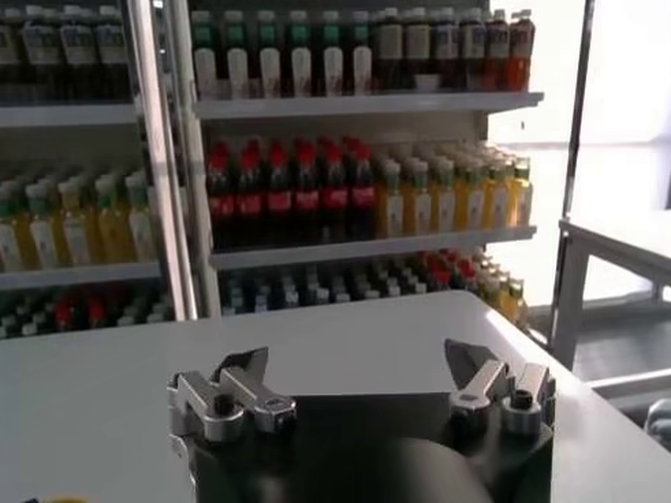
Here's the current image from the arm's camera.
Prompt: Between the surface at [607, 161] and the surface at [577, 119], which is nearer the lens?
Response: surface at [577, 119]

Prompt: How far is the surface at [591, 289] beyond the surface at [66, 137] as seen from the camera? [metres]
Response: 0.96

Prompt: Along the viewing direction, how far away is the surface at [630, 100]? [metres]
Response: 1.90

Prompt: Quick one: depth of the surface at [410, 375]? [metres]
Response: 0.47

Prompt: Give me the range from the camera to the surface at [586, 177]. [metres]
Response: 1.98

Prompt: Estimate the distance that separates the surface at [586, 177] and the surface at [577, 119]. [metres]
Response: 1.05

